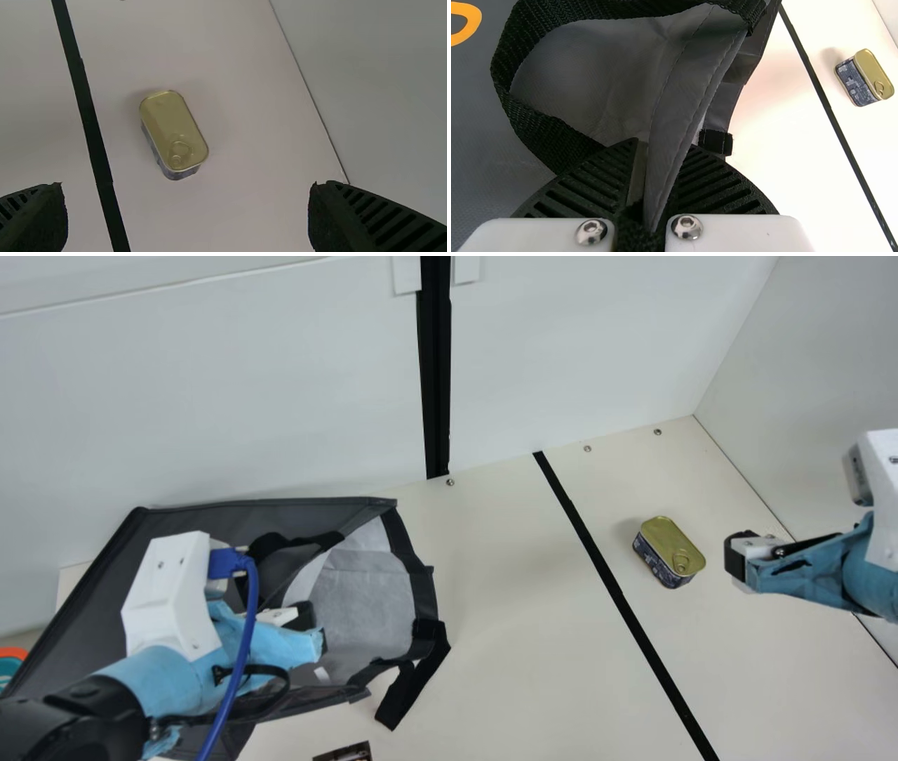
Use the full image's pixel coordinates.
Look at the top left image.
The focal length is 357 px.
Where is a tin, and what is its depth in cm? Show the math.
Pixel: (173, 133)
Edge pixels: (150, 144), (194, 122)
Apparent span = √((194 − 150)² + (144 − 122)²) = 49 px
Actual span ≈ 5.9 cm
Distance = focal length × actual span ÷ apparent span = 357 × 5.9 ÷ 49 = 43.0 cm
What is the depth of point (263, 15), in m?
0.555
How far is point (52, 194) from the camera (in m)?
0.106
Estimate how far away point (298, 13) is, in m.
0.506
